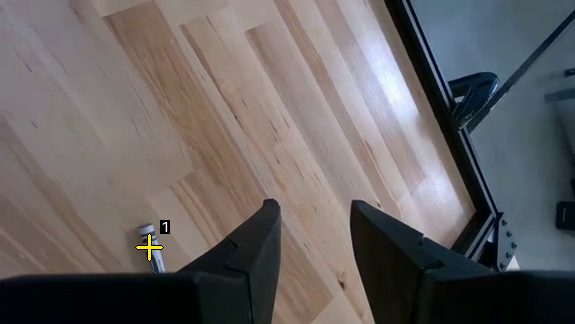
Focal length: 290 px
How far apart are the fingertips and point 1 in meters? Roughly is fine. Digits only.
0.14

